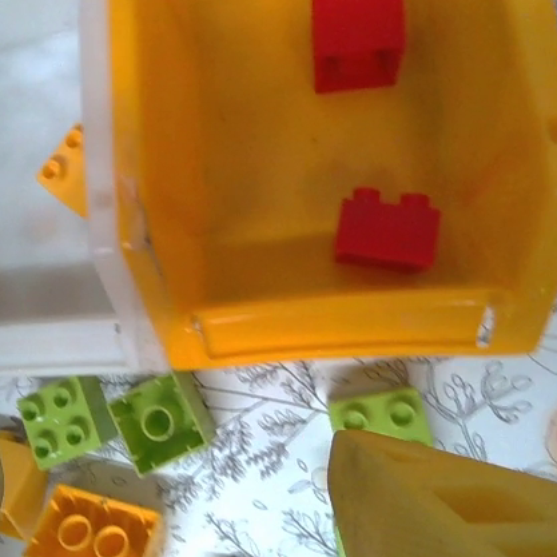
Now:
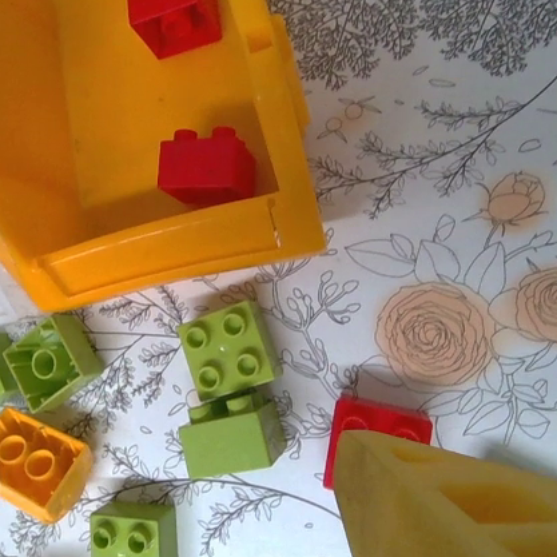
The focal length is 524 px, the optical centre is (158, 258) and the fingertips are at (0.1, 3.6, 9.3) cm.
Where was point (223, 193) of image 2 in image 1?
[403, 267]
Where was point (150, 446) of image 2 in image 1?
[263, 523]
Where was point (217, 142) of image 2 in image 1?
[408, 210]
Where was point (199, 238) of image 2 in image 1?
[389, 320]
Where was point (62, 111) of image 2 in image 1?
[194, 134]
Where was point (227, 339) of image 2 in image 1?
[392, 429]
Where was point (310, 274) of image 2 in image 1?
[473, 362]
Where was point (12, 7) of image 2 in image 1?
[171, 12]
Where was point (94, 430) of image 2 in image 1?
[195, 497]
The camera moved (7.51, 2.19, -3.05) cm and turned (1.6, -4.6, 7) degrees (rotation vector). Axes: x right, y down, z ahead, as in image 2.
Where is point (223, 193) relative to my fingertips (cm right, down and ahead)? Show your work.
In image 1: (403, 267)
Lens distortion: small
Corrected for the turn = (403, 267) rotated by (-1.6, 4.6, -7) degrees = (456, 248)
Disparity in x = 456 - 223 = 233 px
Pixels from centre = 456 - 158 = 298 px
Depth = (focal length * move right - pixels from centre * move ahead) / disparity = (524 * 7.51 - 298 * (-3.05)) / 233 = (3935.24 - (-908.9)) / 233 = 4844.14 / 233 = 20.8 cm
Right of the camera = (x - centre x) * depth / focal length = (223 - 158) * 20.8 / 524 = 2.6 cm
Down from the camera = (y - centre y) * depth / focal length = (193 - 258) * 20.8 / 524 = -2.6 cm
From the fingertips = (right, down, depth) - fingertips = (2.6, -2.6, 20.8) - (0.1, 3.6, 9.3) = (2.5, -6.2, 11.5) cm
If I closed now, would that point be between the fingertips? no
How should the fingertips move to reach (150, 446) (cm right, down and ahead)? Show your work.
In image 1: (263, 523)
Lens distortion: small
Corrected for the turn = (263, 523) rotated by (-1.6, 4.6, -7) degrees = (343, 530)
Disparity in x = 343 - 150 = 193 px
Pixels from centre = 343 - 158 = 185 px
Depth = (focal length * move right - pixels from centre * move ahead) / disparity = (524 * 7.51 - 185 * (-3.05)) / 193 = (3935.24 - (-564.25)) / 193 = 4499.49 / 193 = 23.3 cm
Right of the camera = (x - centre x) * depth / focal length = (150 - 158) * 23.3 / 524 = -0.4 cm
Down from the camera = (y - centre y) * depth / focal length = (446 - 258) * 23.3 / 524 = 8.4 cm
From the fingertips = (right, down, depth) - fingertips = (-0.4, 8.4, 23.3) - (0.1, 3.6, 9.3) = (-0.5, 4.8, 14.0) cm
If I closed now, would that point be between the fingertips? no
